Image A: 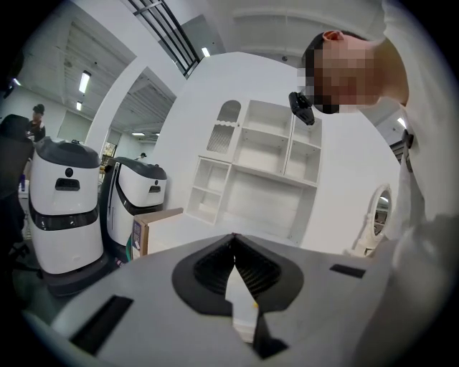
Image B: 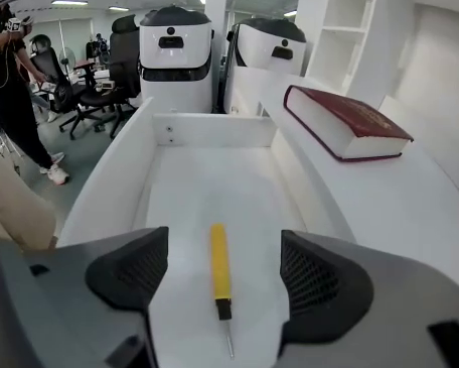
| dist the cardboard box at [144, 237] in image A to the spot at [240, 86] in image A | 77.2 inches |
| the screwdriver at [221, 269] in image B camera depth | 7.1 inches |
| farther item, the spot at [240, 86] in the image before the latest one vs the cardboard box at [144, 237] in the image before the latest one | the spot at [240, 86] in the image before the latest one |
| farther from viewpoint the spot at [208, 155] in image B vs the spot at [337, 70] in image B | the spot at [337, 70] in image B |
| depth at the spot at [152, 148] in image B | 11.8 inches |
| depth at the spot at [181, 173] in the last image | 11.4 inches |
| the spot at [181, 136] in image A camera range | 52.9 inches |
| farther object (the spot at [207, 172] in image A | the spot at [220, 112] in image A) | the spot at [207, 172] in image A |
